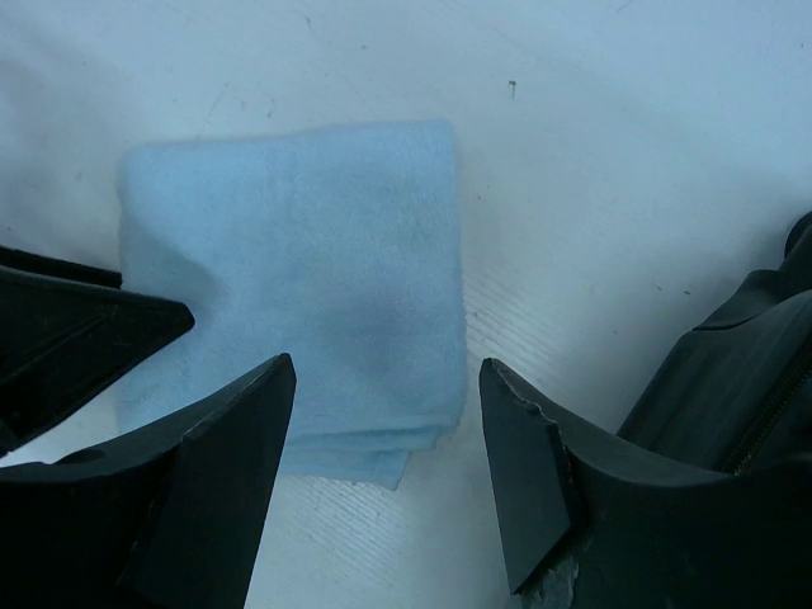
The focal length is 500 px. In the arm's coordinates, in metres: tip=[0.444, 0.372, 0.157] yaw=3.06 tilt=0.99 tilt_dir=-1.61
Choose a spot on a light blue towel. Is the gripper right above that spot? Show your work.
Light blue towel: pixel (308, 246)
Where the gripper would land: (404, 366)
Offset right in the image: about -0.050 m
Offset up in the image: about 0.061 m
Image right, in the arm's axes = (cos(yaw), sin(yaw)) = (cos(3.06), sin(3.06)) = (-0.997, 0.082)
Image up, in the arm's axes = (-sin(yaw), cos(yaw)) = (-0.082, -0.997)
Move = offset right * image right + offset up * image up = -0.050 * (-0.997, 0.082) + 0.061 * (-0.082, -0.997) = (0.045, -0.065) m
Target = tip + move = (0.444, 0.372) + (0.045, -0.065) = (0.489, 0.307) m
Distance to move = sqrt(0.045^2 + (-0.065)^2) = 0.079 m
Lined up (within 0.02 m)? 0.079 >= 0.02, so no
